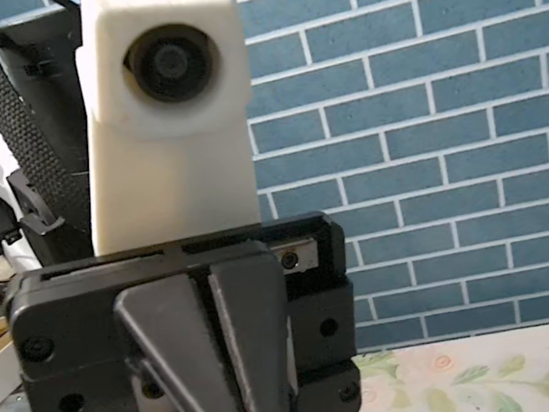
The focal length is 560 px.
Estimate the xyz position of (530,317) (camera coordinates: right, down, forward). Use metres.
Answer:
(0.344, 0.140, 0.703)

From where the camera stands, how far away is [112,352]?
0.512 ft

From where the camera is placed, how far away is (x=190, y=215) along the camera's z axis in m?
0.169

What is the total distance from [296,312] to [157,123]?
0.071 m

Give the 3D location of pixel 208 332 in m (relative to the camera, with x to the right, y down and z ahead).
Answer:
(-0.015, 0.031, 0.145)

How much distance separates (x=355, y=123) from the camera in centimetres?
66.7

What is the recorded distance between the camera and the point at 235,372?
0.138 m

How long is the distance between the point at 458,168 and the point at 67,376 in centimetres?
58.0

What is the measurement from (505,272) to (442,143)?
0.600 feet

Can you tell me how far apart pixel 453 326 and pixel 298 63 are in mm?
378

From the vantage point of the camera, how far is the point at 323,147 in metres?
0.687

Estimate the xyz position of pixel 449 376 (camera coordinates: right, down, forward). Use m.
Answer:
(0.204, 0.185, 0.619)

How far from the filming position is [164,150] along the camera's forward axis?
0.149 m

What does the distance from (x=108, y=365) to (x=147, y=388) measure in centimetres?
1.1

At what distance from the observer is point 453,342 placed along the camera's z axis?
67.0 cm

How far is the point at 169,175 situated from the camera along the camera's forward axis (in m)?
0.155

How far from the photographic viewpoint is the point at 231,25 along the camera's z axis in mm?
124
